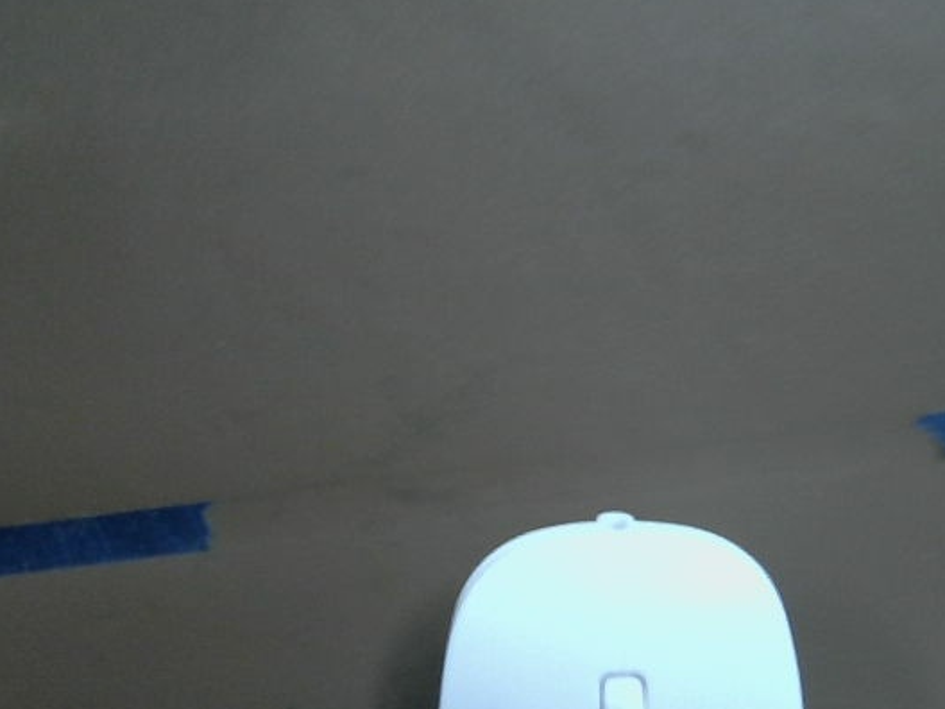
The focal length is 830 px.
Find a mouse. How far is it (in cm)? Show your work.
Pixel: (620, 659)
Edges: (444, 658), (795, 658)
Size in pixels = 795 - 444 = 351 px
True size ≈ 5.5 cm
Distance = focal length · true size / size in pixels = 830 · 5.5 / 351 = 13.0 cm
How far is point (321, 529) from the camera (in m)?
0.166
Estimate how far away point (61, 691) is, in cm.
16.8
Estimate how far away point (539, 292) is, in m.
0.160
